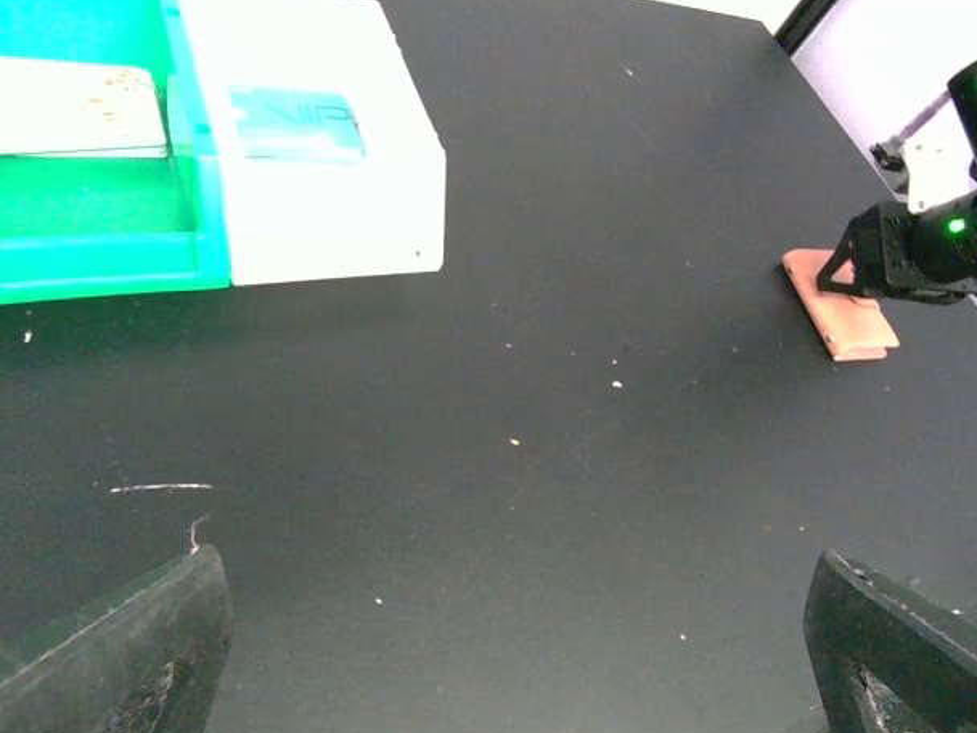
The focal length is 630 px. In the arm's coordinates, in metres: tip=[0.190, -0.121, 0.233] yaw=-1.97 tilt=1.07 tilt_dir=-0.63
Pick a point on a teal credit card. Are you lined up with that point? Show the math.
Teal credit card: at (291, 126)
Going straight down, the gripper lands at: (324, 710)
Offset right in the image ≈ -0.081 m
Offset up in the image ≈ 0.337 m
Image right, in the arm's axes = (cos(yaw), sin(yaw)) = (cos(-1.97), sin(-1.97)) = (-0.389, -0.921)
Image up, in the arm's axes = (-sin(yaw), cos(yaw)) = (0.921, -0.389)
Move = offset right × image right + offset up × image up = -0.081 × (-0.389, -0.921) + 0.337 × (0.921, -0.389) = (0.342, -0.056) m
Target = tip + move = (0.190, -0.121) + (0.342, -0.056) = (0.532, -0.177) m
Distance to move = √(0.342² + (-0.056)²) = 0.347 m
Lined up (within 0.02 m)? 0.347 ≥ 0.02, so no
